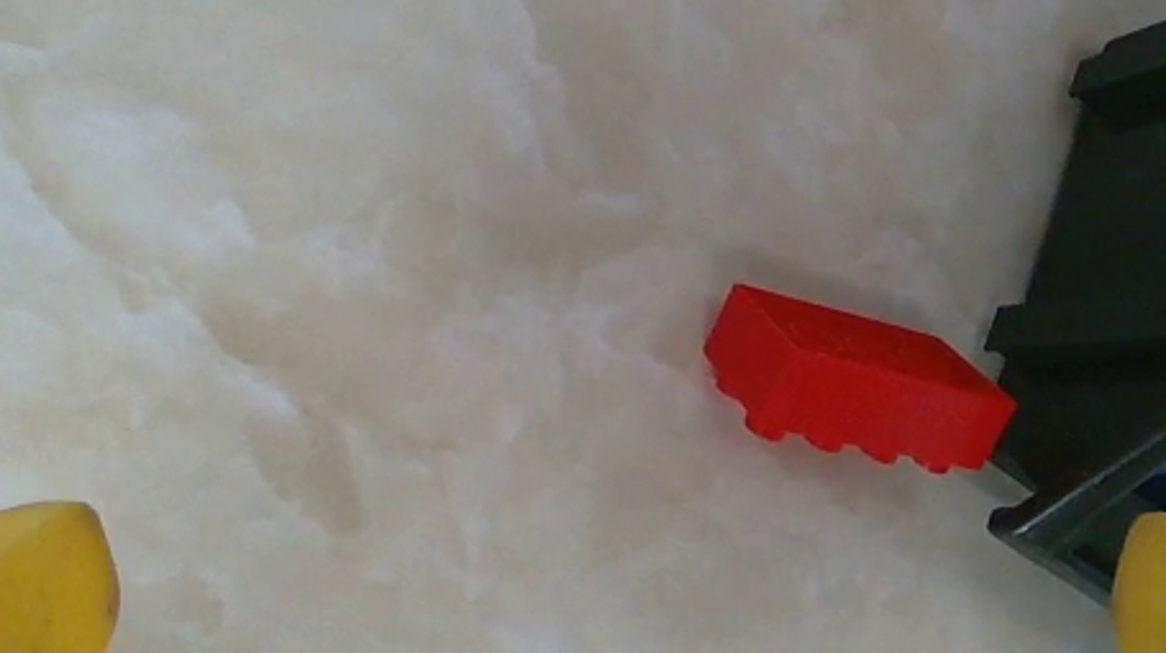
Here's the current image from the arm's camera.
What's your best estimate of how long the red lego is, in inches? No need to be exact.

~3 in.

